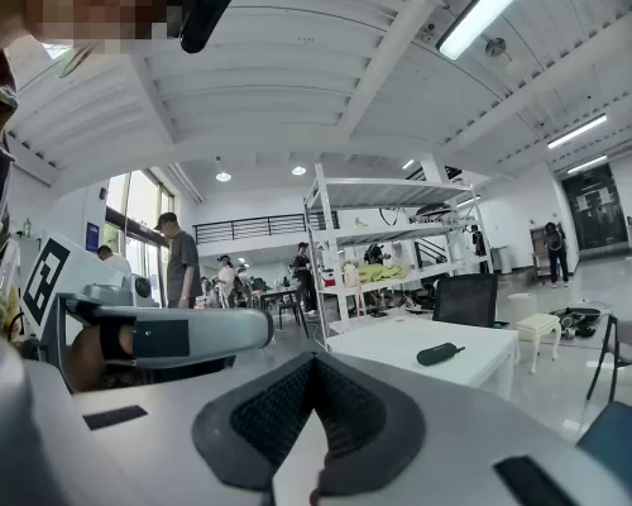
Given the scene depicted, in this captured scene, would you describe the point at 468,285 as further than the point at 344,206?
No

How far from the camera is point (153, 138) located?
147.8 centimetres

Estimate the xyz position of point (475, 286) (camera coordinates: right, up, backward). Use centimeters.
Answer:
(105.5, -21.3, -103.6)

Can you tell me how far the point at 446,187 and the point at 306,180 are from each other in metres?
6.545

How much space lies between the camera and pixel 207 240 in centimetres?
708.2

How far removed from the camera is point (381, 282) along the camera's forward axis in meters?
1.389

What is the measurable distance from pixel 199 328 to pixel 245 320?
2.4 centimetres

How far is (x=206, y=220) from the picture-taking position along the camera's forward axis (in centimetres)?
706.2

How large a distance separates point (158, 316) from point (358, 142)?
262.1cm

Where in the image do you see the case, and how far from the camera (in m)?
(439, 353), 0.565 m

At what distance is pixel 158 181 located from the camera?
4.821 m

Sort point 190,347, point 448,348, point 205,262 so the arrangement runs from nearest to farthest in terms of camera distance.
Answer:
point 190,347 → point 448,348 → point 205,262

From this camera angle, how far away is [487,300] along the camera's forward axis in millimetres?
924

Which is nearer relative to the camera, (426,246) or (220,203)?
(426,246)

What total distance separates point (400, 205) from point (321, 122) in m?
1.394

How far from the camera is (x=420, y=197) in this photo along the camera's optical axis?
2117mm

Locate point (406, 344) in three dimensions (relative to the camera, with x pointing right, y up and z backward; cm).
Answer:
(43.3, -43.5, -80.8)

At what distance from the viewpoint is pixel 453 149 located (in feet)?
8.263
